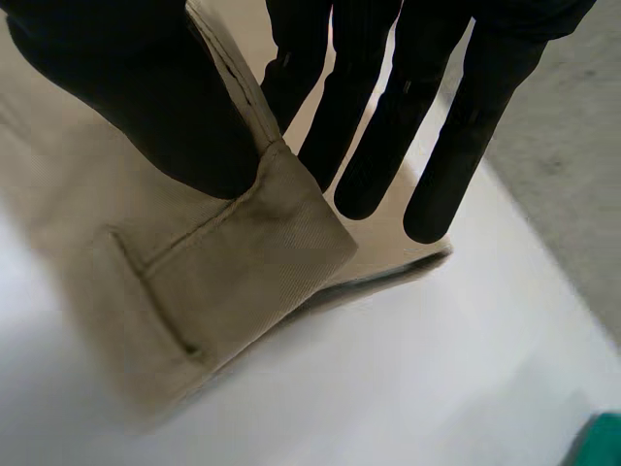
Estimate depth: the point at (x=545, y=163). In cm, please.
Estimated at 55.4 centimeters.
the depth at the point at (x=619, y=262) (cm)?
It's about 51.1 centimeters away.
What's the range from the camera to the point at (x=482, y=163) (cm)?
Roughly 59.1 centimeters from the viewpoint.
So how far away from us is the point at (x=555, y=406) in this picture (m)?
Somewhere near 0.359 meters.
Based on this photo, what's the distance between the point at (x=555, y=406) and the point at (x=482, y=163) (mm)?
Best guess: 358 millimeters.
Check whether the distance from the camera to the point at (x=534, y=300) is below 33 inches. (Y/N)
Y
